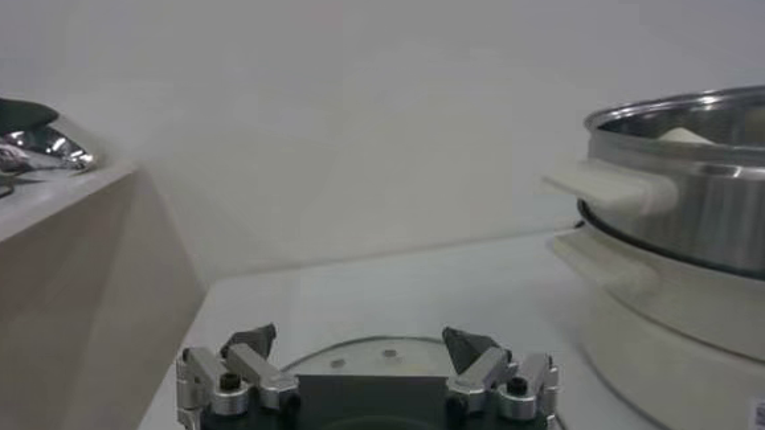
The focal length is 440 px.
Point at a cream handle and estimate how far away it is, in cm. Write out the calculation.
Location: (621, 189)
Endpoints: (553, 173), (674, 203)
Apparent size = sqrt((674 - 553)^2 + (203 - 173)^2) = 125 px
Actual size ≈ 8.1 cm
Depth = focal length * actual size / apparent size = 440 * 8.1 / 125 = 28.5 cm
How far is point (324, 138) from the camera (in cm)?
63.3
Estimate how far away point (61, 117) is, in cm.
57.8
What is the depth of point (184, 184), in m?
0.65
